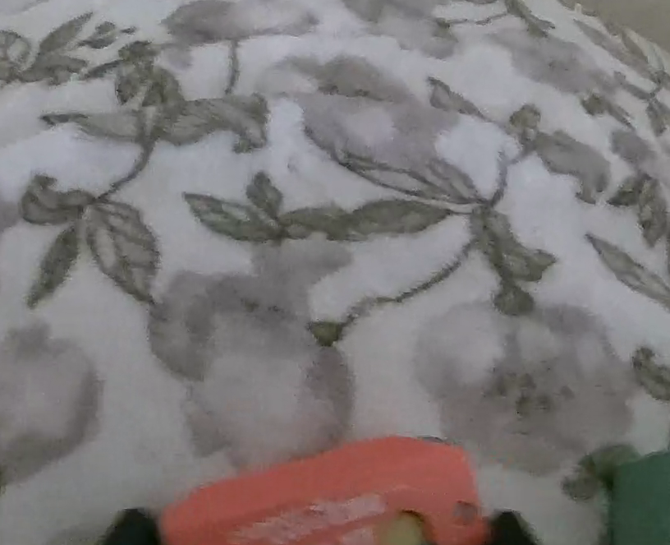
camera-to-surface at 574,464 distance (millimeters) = 133
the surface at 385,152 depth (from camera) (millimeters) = 173
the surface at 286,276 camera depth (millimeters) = 148
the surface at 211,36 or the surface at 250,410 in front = surface at 250,410
